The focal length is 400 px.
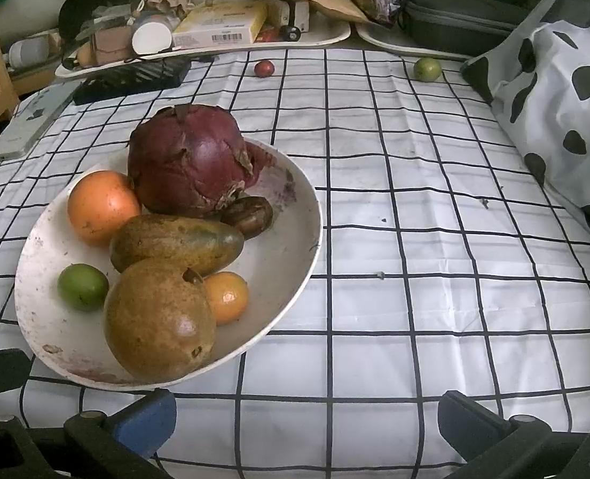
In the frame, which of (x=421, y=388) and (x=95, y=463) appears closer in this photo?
(x=95, y=463)

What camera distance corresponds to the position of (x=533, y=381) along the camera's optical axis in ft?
0.620

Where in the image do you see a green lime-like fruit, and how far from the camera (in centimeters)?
(81, 287), 21.5 centimeters

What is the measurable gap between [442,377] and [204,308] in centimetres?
13.0

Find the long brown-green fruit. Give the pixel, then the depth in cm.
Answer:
(177, 244), 20.4 cm

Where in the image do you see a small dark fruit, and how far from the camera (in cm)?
(248, 216), 24.4 cm

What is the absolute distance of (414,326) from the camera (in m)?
0.217

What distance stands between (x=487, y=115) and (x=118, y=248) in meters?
0.364

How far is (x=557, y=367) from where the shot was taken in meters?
0.193

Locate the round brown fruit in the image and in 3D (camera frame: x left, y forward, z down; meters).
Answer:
[160,319], at (0.054, 0.151, 0.031)

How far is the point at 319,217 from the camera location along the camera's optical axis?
23.2cm

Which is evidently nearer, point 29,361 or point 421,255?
point 29,361

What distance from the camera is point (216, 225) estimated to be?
217 millimetres

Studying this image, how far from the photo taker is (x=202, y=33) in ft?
1.551

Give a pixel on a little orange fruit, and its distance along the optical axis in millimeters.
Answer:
(225, 297), 206 millimeters

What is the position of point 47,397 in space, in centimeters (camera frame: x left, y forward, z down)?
(15.0, 19.2, 8.8)

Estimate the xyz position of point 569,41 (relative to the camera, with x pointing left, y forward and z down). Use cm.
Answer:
(-28.7, 31.6, -22.7)

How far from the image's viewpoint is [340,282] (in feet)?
0.785

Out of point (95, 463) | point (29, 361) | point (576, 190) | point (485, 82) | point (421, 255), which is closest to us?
point (95, 463)

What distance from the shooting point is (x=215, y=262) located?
21.5 centimetres

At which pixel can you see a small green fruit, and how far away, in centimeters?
(427,69), 40.1 centimeters

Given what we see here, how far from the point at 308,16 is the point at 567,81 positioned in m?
0.349

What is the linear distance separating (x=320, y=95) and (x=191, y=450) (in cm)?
34.2
